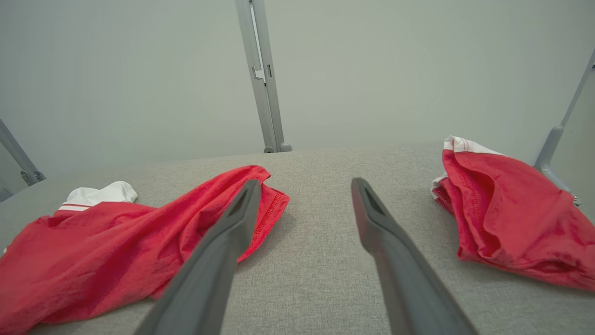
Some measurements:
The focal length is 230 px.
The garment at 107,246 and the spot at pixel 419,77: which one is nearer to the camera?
The garment at 107,246.

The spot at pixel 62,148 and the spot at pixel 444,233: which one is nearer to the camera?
The spot at pixel 444,233.

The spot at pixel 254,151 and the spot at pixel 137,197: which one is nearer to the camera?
The spot at pixel 137,197.

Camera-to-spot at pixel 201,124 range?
792mm.

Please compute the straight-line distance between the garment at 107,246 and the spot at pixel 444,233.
365mm.

